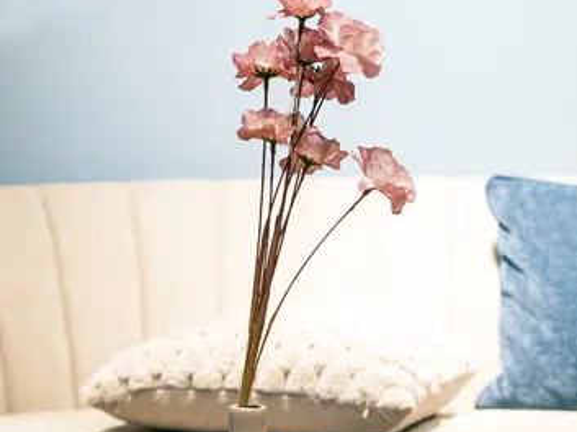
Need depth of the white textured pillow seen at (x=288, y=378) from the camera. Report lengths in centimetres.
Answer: 217.1 centimetres
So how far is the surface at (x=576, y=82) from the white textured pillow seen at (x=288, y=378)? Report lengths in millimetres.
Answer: 1042 millimetres
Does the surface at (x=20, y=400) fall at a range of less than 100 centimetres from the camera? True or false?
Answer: false
